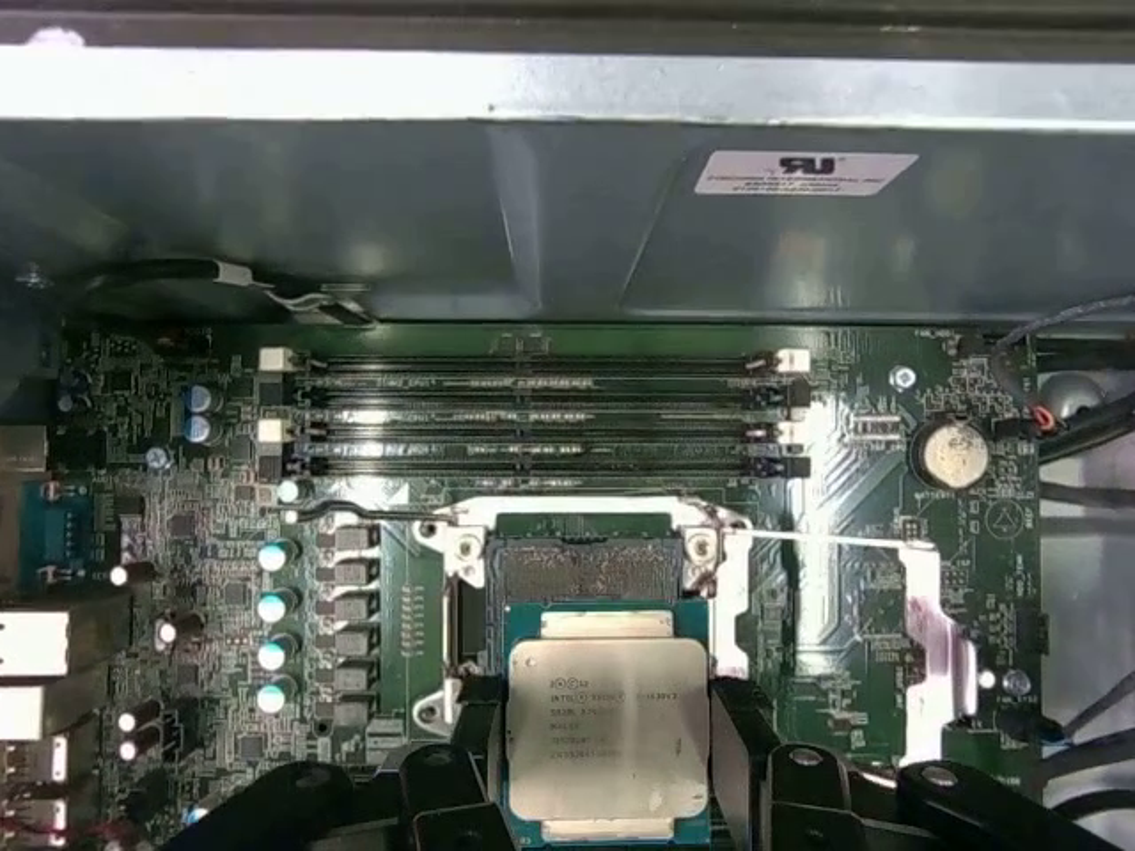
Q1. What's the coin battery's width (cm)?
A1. 2.4 cm

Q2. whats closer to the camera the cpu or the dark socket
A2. the cpu

